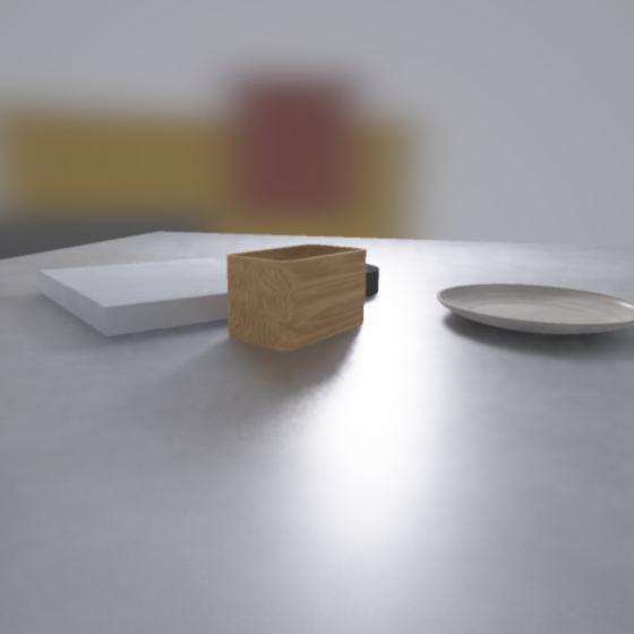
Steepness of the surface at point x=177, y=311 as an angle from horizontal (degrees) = 90
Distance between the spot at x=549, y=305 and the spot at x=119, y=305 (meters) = 0.369
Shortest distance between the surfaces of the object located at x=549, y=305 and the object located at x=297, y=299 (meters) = 0.064
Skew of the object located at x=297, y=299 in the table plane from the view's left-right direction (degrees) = 55
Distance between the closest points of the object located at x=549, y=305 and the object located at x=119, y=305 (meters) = 0.105
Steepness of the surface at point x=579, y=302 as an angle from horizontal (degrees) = 22
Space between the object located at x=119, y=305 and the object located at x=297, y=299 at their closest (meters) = 0.018
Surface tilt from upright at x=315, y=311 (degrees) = 0
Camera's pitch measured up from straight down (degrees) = 77
